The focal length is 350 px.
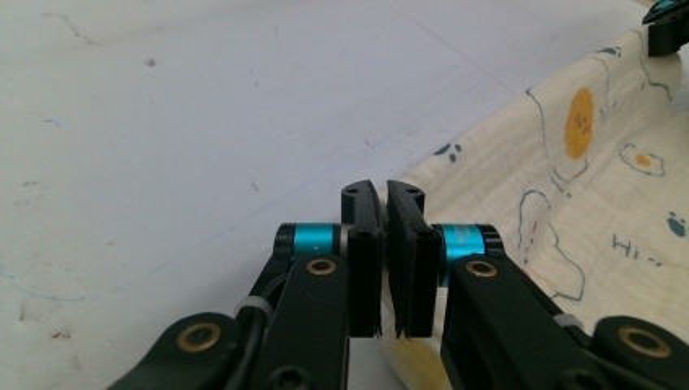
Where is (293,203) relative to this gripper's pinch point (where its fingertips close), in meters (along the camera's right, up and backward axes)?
(-0.033, 0.003, -0.046)

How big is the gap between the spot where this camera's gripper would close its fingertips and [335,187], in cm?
5.9

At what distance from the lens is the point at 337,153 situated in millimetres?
183

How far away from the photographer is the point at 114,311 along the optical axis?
0.120 meters

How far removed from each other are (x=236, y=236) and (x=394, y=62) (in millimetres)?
166

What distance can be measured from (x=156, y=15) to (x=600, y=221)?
0.948ft

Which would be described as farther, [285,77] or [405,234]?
[285,77]

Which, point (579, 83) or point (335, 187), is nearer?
point (335, 187)

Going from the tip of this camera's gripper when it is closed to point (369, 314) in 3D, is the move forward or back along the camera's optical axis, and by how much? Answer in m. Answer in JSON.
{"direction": "back", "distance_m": 0.031}

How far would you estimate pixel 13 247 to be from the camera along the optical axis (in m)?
0.126

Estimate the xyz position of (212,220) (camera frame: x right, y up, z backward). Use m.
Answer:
(-0.055, -0.010, -0.147)

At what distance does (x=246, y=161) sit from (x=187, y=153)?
0.027 metres

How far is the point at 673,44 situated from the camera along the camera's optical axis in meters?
0.234

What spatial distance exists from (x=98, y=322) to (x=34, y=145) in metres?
0.089

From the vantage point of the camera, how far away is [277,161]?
0.566 ft

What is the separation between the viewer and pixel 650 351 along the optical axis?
52 mm

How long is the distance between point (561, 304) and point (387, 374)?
84 mm

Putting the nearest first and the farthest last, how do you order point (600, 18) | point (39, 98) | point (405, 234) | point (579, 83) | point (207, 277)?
1. point (405, 234)
2. point (207, 277)
3. point (39, 98)
4. point (579, 83)
5. point (600, 18)

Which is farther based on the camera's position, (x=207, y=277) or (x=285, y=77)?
(x=285, y=77)

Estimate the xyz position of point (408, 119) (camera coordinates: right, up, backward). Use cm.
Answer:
(3.8, 4.5, -21.0)

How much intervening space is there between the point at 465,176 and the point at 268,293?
102mm

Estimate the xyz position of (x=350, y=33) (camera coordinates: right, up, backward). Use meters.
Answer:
(0.004, 0.117, -0.254)

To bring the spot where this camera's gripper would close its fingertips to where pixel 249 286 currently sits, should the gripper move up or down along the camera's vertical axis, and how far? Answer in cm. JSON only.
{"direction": "down", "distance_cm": 2.7}

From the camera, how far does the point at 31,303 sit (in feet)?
0.384

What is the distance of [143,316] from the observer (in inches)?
4.77

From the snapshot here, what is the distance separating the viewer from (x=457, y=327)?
0.071 meters

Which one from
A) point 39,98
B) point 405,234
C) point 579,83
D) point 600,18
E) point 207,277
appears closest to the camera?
point 405,234
